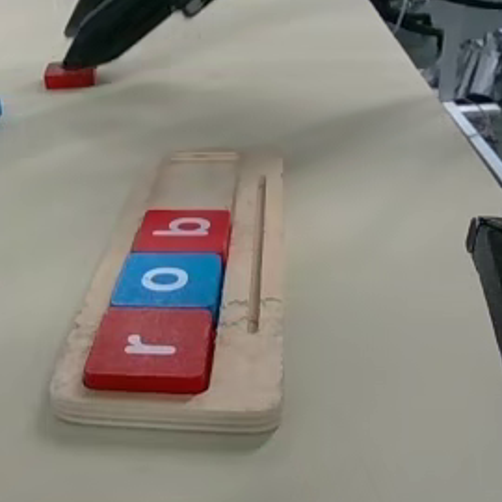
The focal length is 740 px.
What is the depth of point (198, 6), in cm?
38.7
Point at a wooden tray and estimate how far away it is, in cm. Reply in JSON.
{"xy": [194, 179], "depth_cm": 29.1}
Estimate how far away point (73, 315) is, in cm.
22.2
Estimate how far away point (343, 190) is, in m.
0.281
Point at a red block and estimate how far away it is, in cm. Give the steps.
Location: (147, 350)
Edge pixels: (90, 351), (211, 351)
Size in pixels = 211 - 90 = 121 px
Physical size ≈ 3.1 cm
Distance = focal length × physical size / size in pixels = 740 × 3.1 / 121 = 19.0 cm
